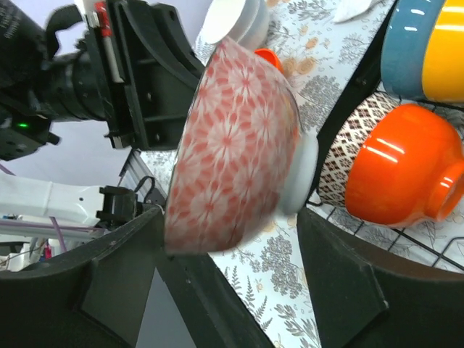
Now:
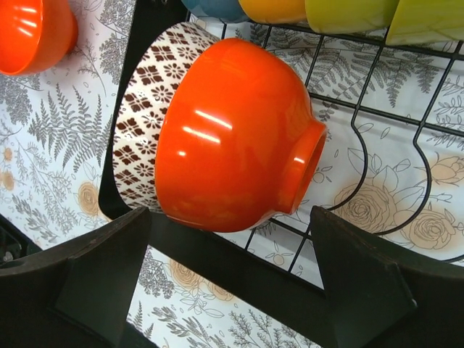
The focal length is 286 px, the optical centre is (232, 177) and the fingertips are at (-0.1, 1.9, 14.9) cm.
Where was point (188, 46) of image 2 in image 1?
[378, 109]
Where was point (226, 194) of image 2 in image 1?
[391, 192]
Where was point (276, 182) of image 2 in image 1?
[428, 193]
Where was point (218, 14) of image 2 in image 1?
[401, 92]
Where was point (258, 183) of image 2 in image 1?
[415, 188]
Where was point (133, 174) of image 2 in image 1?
[332, 177]
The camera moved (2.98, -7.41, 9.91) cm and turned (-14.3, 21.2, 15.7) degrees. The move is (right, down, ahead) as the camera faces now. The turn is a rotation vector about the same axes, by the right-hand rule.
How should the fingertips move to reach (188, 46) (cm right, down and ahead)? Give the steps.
Same point in image 1: (378, 109)
Lens distortion: too large to triangulate
Depth ~ 13.3 cm
Right of the camera = (x - centre x) * depth / focal length = (188 - 232) * 13.3 / 286 = -2.0 cm
Down from the camera = (y - centre y) * depth / focal length = (46 - 177) * 13.3 / 286 = -6.1 cm
Offset = (right, down, depth) - fingertips = (-2.0, -6.1, 13.3) - (-0.1, 1.9, 14.9) = (-1.9, -8.0, -1.6) cm
Between the fingers? no
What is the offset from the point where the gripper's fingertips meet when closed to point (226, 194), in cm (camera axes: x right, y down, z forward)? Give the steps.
Same point in image 1: (391, 192)
Lens distortion: small
Without the rotation = (391, 192) rotated by (14.3, -21.2, -15.7) degrees = (264, 96)
Parallax in y = 96 - 194 = -98 px
Pixels from centre = 96 - 177 = -81 px
Depth = (focal length * move down - pixels from centre * move ahead) / parallax = (286 * (-7.41) - (-81) * 9.91) / (-98) = (-2119.26 - (-802.71)) / (-98) = -1316.55 / (-98) = 13.4 cm
Right of the camera = (x - centre x) * depth / focal length = (226 - 232) * 13.4 / 286 = -0.3 cm
Down from the camera = (y - centre y) * depth / focal length = (194 - 177) * 13.4 / 286 = 0.8 cm
Offset = (right, down, depth) - fingertips = (-0.3, 0.8, 13.4) - (-0.1, 1.9, 14.9) = (-0.2, -1.1, -1.5) cm
Between the fingers? maybe
